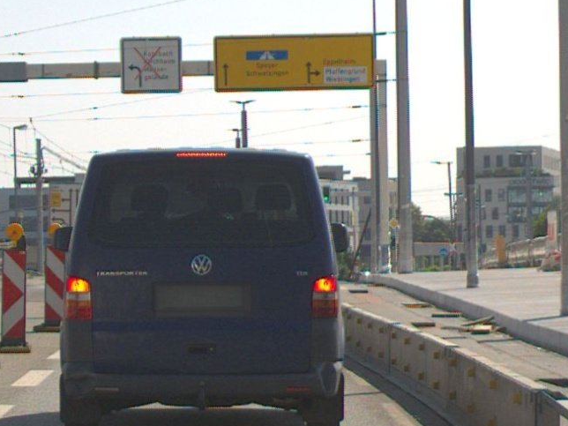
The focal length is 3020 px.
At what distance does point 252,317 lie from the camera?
18.9 meters

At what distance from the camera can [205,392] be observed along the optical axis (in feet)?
62.4

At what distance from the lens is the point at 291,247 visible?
19099mm

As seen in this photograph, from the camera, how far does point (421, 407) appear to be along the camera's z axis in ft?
78.8

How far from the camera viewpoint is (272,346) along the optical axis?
19036 millimetres

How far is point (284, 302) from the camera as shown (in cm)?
1907
